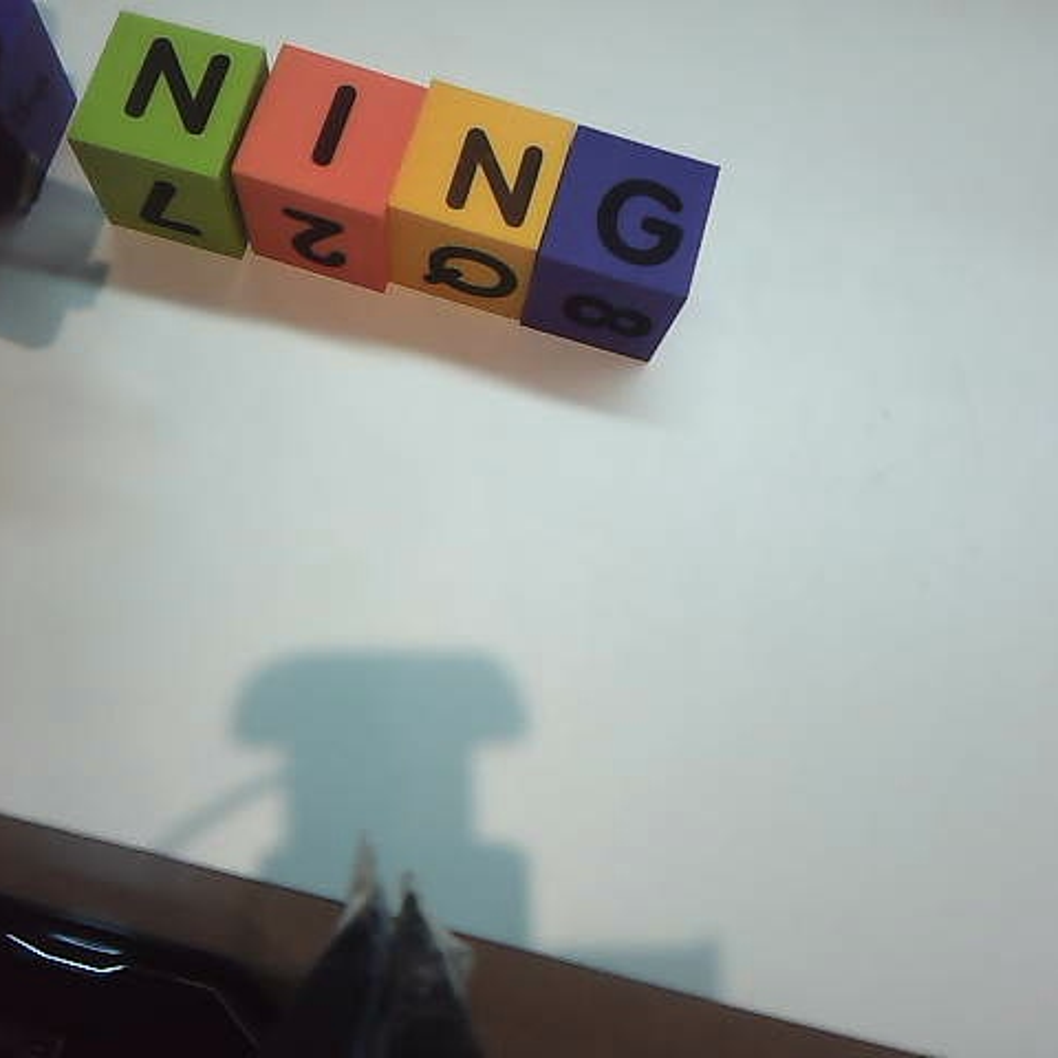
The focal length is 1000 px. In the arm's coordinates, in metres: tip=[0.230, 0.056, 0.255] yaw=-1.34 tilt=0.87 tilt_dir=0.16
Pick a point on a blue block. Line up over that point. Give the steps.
Blue block: at (620, 243)
Spot straight below the gripper: (398, 869)
Offset right in the picture ~ 0.064 m
Offset up in the picture ~ 0.198 m
Picture right, in the arm's axes = (cos(yaw), sin(yaw)) = (cos(-1.34), sin(-1.34)) = (0.229, -0.973)
Picture up, in the arm's axes = (-sin(yaw), cos(yaw)) = (0.973, 0.229)
Move = offset right * picture right + offset up * picture up = 0.064 * (0.229, -0.973) + 0.198 * (0.973, 0.229) = (0.207, -0.017) m
Goal = tip + move = (0.230, 0.056) + (0.207, -0.017) = (0.437, 0.039) m
Length of the move = sqrt(0.207**2 + (-0.017)**2) = 0.208 m
Lined up before the move (within 0.02 m)? 0.208 >= 0.02, so no
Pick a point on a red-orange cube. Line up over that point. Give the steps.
Red-orange cube: at (318, 164)
Spot straight below the gripper: (398, 869)
Offset right in the picture ~ -0.036 m
Offset up in the picture ~ 0.218 m
Picture right, in the arm's axes = (cos(yaw), sin(yaw)) = (cos(-1.34), sin(-1.34)) = (0.229, -0.973)
Picture up, in the arm's axes = (-sin(yaw), cos(yaw)) = (0.973, 0.229)
Move = offset right * picture right + offset up * picture up = -0.036 * (0.229, -0.973) + 0.218 * (0.973, 0.229) = (0.204, 0.085) m
Goal = tip + move = (0.230, 0.056) + (0.204, 0.085) = (0.434, 0.141) m
Length of the move = sqrt(0.204**2 + 0.085**2) = 0.221 m
Lined up before the move (within 0.02 m)? 0.221 >= 0.02, so no
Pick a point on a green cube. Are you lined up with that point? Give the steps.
Green cube: at (170, 100)
Spot straight below the gripper: (398, 869)
Offset right in the picture ~ -0.085 m
Offset up in the picture ~ 0.237 m
Picture right, in the arm's axes = (cos(yaw), sin(yaw)) = (cos(-1.34), sin(-1.34)) = (0.229, -0.973)
Picture up, in the arm's axes = (-sin(yaw), cos(yaw)) = (0.973, 0.229)
Move = offset right * picture right + offset up * picture up = -0.085 * (0.229, -0.973) + 0.237 * (0.973, 0.229) = (0.211, 0.137) m
Goal = tip + move = (0.230, 0.056) + (0.211, 0.137) = (0.441, 0.193) m
Length of the move = sqrt(0.211**2 + 0.137**2) = 0.252 m
Lined up (within 0.02 m)? 0.252 >= 0.02, so no
